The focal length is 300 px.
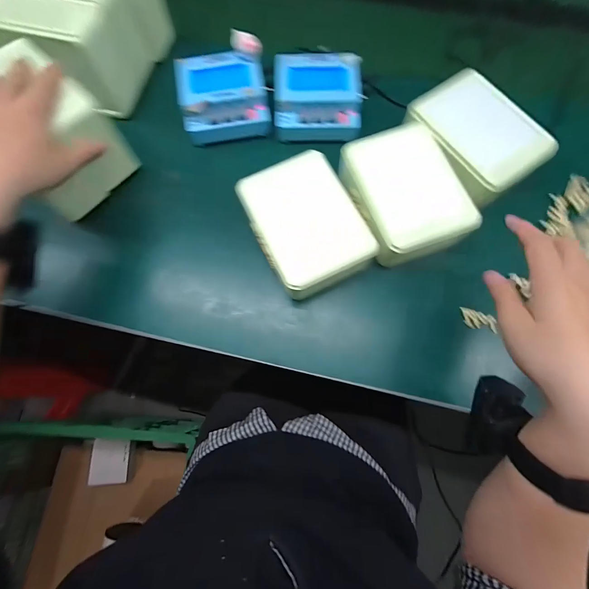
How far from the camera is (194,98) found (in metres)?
0.37

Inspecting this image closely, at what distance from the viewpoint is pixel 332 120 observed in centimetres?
38.8

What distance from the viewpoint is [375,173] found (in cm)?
34.4

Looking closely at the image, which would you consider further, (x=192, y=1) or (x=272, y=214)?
(x=192, y=1)

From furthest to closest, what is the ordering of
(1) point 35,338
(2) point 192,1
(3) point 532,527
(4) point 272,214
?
(1) point 35,338, (2) point 192,1, (4) point 272,214, (3) point 532,527

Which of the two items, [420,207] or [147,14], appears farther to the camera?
[147,14]

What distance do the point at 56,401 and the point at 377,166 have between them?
1011 millimetres

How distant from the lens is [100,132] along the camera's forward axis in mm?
328

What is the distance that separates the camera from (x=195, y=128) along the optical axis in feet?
1.25

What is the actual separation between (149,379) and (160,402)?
0.09 m

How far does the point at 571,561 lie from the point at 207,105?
553mm

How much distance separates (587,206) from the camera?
14.75 inches

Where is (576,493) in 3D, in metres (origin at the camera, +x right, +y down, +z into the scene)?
(0.187, 0.132, 0.200)

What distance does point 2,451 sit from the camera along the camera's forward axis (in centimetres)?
70.2

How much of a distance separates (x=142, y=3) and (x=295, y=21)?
33.5 centimetres

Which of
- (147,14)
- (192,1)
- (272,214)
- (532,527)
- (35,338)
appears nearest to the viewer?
(532,527)

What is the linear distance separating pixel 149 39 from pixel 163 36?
0.03 meters

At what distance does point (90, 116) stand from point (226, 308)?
24.2 centimetres

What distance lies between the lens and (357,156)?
0.34 m

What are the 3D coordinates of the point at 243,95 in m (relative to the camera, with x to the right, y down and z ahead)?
(-0.062, -0.244, 0.371)

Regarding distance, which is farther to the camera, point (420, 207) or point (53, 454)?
point (53, 454)

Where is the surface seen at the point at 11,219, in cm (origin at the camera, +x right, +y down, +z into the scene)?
(-24.3, -6.4, 26.0)

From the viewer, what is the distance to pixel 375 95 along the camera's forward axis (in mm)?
429
